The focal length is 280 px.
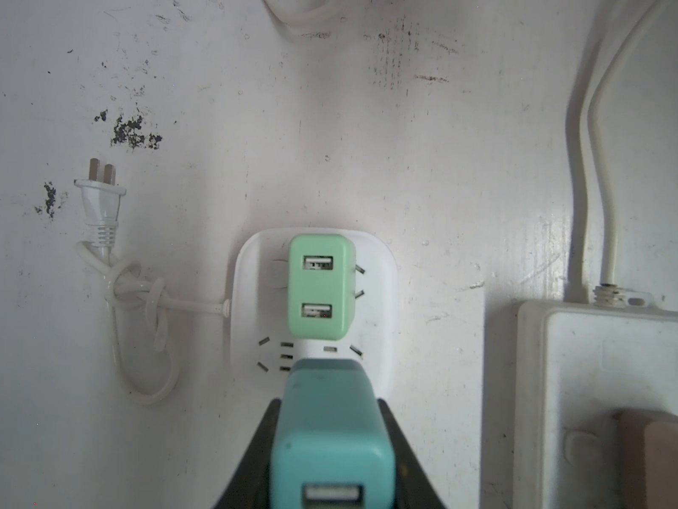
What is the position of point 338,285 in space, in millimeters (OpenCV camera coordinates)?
(0, 11, 115)

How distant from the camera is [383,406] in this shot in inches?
3.46

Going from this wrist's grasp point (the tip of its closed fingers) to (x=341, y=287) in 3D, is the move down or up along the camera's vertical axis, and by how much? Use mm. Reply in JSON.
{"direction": "up", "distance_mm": 37}

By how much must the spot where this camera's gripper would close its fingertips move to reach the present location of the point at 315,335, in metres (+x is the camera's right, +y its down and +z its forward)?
(-0.005, -0.018, 0.021)

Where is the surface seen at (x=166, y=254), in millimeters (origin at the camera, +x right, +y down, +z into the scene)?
(-131, 0, 212)

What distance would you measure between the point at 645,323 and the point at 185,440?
0.277 m

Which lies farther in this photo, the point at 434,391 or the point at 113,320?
the point at 113,320

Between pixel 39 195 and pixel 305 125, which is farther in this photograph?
pixel 39 195

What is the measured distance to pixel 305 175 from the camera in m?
0.198

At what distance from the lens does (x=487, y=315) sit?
177mm

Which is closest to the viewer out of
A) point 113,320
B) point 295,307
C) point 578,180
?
point 295,307

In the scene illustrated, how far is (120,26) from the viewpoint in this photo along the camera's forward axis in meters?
0.225

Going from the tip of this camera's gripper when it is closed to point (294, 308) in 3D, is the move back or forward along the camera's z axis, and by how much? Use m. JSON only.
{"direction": "forward", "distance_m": 0.021}

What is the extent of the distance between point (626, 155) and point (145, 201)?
320mm

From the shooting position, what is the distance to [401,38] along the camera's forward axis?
0.191 meters

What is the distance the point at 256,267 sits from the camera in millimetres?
169

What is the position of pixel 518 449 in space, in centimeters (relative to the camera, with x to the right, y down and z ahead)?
(9.8, 10.0, 16.3)

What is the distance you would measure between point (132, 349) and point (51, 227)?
0.404 feet

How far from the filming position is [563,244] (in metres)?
0.173

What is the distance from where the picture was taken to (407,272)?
0.608 ft

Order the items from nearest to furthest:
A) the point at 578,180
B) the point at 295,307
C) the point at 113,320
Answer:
the point at 295,307 → the point at 578,180 → the point at 113,320

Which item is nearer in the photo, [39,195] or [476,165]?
[476,165]

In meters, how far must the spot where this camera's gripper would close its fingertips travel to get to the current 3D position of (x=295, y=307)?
0.038

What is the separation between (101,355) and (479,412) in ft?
0.897

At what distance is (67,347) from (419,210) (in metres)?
0.290

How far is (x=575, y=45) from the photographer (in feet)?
0.574

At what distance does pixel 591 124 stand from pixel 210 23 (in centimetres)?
26.6
